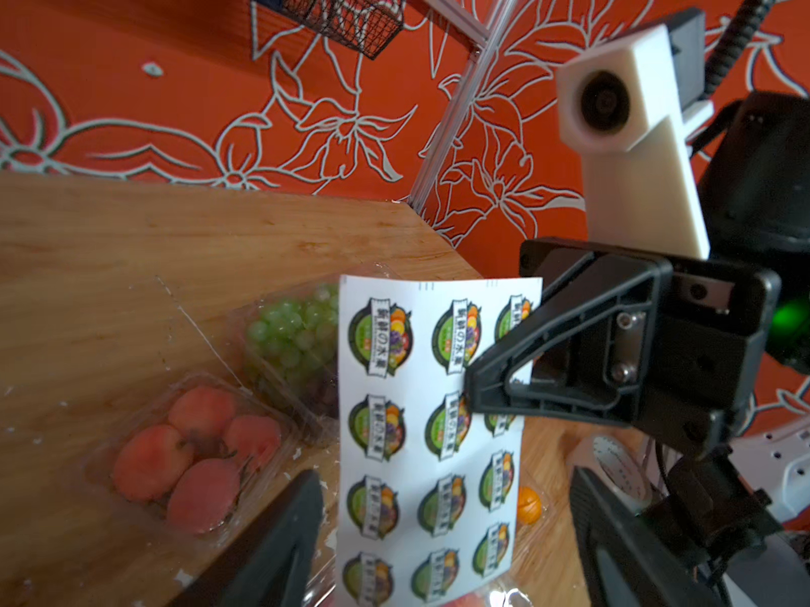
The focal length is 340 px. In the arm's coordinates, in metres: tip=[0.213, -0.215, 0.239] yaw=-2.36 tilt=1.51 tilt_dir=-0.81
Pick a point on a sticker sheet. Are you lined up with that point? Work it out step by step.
Sticker sheet: pixel (402, 421)
Where the gripper would land if it went straight down: (383, 561)
Error right in the image ≈ -0.013 m, ignoring height (the point only appears right of the landing spot because of the viewpoint)
Error up in the image ≈ 0.021 m
Image right, in the arm's axes = (cos(yaw), sin(yaw)) = (cos(-2.36), sin(-2.36)) = (-0.710, -0.704)
Image up, in the arm's axes = (-sin(yaw), cos(yaw)) = (0.704, -0.710)
Move = error right · image right + error up · image up = -0.013 · (-0.710, -0.704) + 0.021 · (0.704, -0.710) = (0.024, -0.006) m
New position = tip + move = (0.213, -0.215) + (0.024, -0.006) = (0.237, -0.221) m
Length of the move = √(0.024² + (-0.006)²) = 0.025 m
Lined up (within 0.02 m)? 0.025 ≥ 0.02, so no
